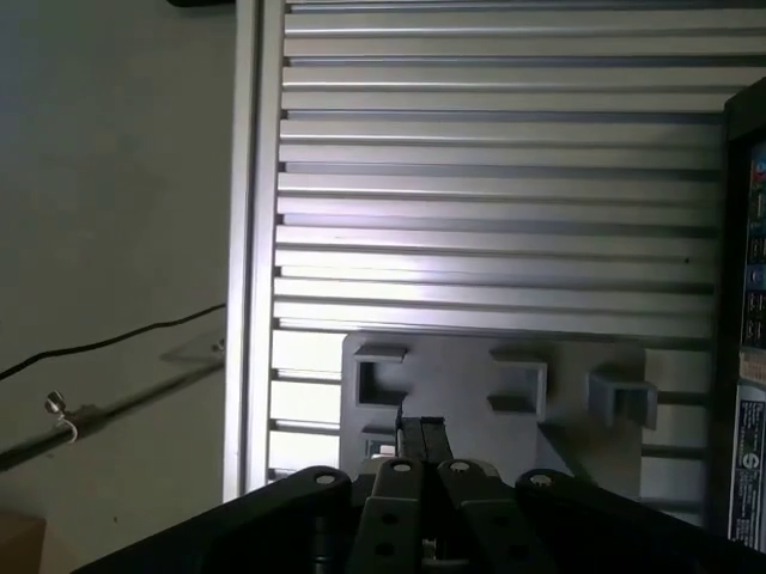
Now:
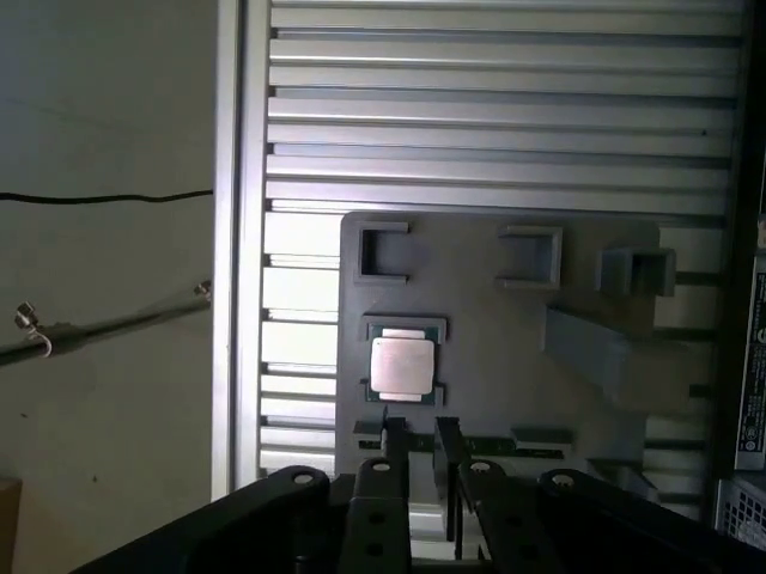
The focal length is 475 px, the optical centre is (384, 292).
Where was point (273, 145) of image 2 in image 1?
[280, 268]
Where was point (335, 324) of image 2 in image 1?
[337, 434]
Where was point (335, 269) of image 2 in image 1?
[338, 383]
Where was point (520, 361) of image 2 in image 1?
[512, 475]
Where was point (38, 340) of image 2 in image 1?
[65, 427]
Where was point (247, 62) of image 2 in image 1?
[257, 194]
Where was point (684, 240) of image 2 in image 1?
[670, 362]
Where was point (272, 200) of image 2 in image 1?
[279, 318]
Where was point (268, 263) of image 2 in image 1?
[276, 376]
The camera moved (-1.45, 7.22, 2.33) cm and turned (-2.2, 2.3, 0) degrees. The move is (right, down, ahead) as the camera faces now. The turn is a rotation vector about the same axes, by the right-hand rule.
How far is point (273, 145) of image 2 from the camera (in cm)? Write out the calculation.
Same point in image 1: (280, 268)
Lens distortion: small
Corrected for the turn = (280, 268) rotated by (2.2, -2.3, 0) degrees = (260, 249)
Shift in y = 249 - 145 = 104 px
Pixels from centre = 249 - 292 = -43 px
Depth = (focal length × move down - pixels from centre × move ahead) / shift = (475 × 7.22 - (-43) × 2.33) / 104 = (3429.5 - (-100.19)) / 104 = 3529.69 / 104 = 33.9 cm
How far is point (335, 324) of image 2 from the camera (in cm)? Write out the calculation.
Same point in image 1: (337, 434)
Lens distortion: small
Corrected for the turn = (337, 434) rotated by (2.2, -2.3, 0) degrees = (318, 415)
Shift in y = 415 - 324 = 91 px
Pixels from centre = 415 - 292 = 123 px
Depth = (focal length × move down - pixels from centre × move ahead) / shift = (475 × 7.22 - 123 × 2.33) / 91 = (3429.5 - 286.59) / 91 = 3142.91 / 91 = 34.5 cm
